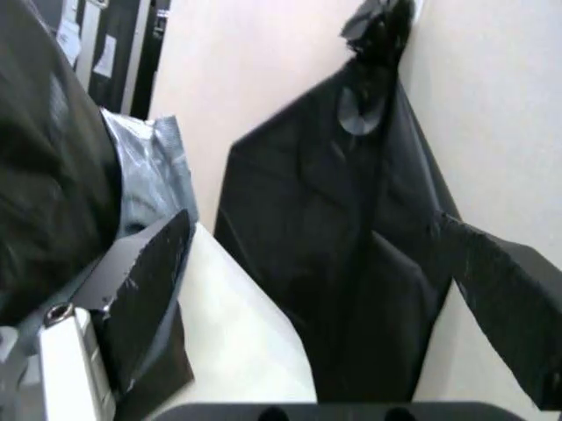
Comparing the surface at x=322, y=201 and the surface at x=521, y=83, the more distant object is the surface at x=322, y=201.
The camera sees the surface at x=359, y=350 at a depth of 280 mm.
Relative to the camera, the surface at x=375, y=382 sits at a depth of 255 mm.
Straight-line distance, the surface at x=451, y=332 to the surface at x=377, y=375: 72 mm.
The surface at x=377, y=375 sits 255 mm from the camera.
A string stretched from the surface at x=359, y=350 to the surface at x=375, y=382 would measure 29 mm.
